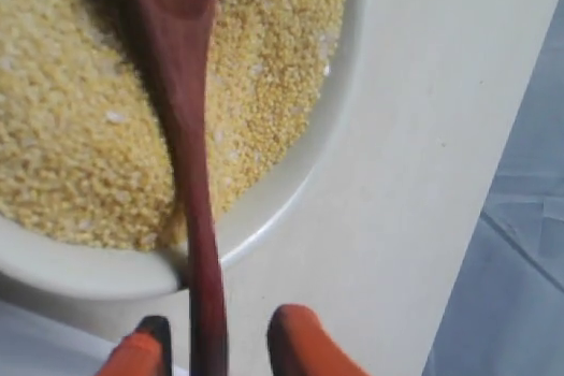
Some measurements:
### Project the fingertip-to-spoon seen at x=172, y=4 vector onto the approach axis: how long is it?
0.8 inches

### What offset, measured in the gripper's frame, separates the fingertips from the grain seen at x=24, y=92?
left: 1.5 inches; up: 2.4 inches; back: 0.1 inches

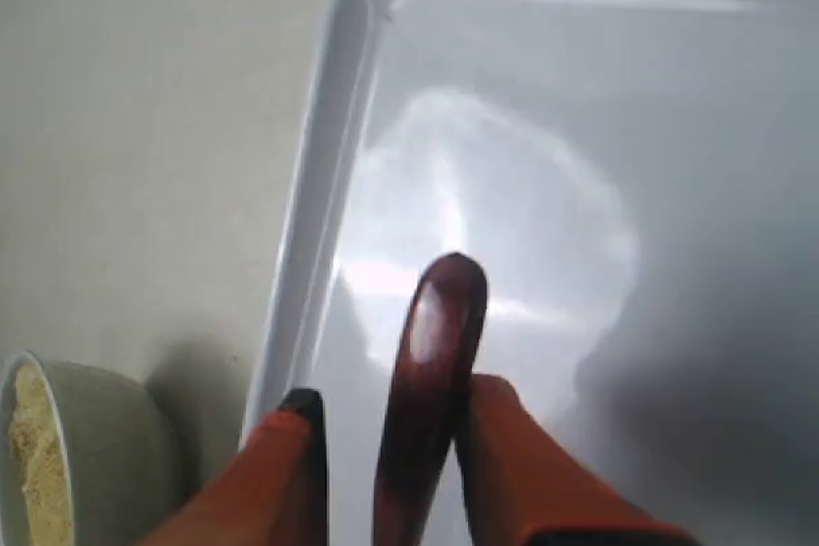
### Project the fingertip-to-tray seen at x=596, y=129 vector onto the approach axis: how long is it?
1.0 inches

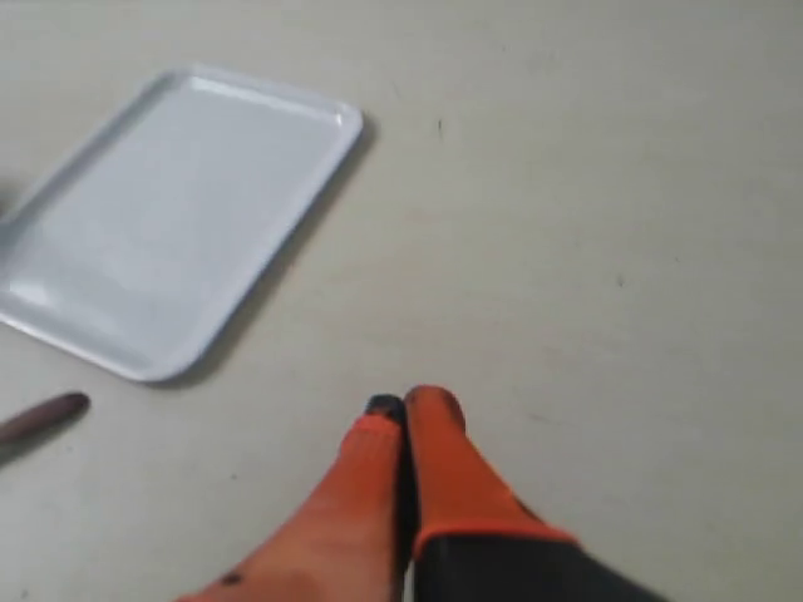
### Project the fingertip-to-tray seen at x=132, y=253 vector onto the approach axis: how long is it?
11.6 inches

